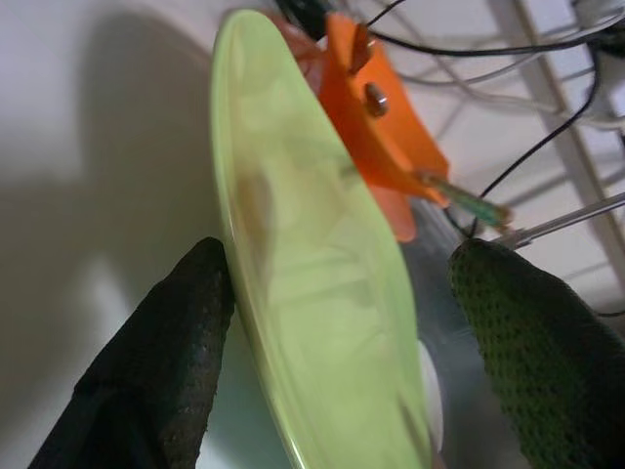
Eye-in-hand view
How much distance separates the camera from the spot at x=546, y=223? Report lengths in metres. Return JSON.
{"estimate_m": 0.577}

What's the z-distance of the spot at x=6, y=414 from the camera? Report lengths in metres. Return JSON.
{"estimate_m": 0.094}

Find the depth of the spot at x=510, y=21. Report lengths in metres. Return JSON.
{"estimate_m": 0.458}

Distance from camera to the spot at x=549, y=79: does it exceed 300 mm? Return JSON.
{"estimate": true}

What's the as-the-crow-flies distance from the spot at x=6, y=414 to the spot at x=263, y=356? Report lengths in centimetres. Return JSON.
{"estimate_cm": 6.6}

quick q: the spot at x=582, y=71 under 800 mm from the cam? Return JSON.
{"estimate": true}

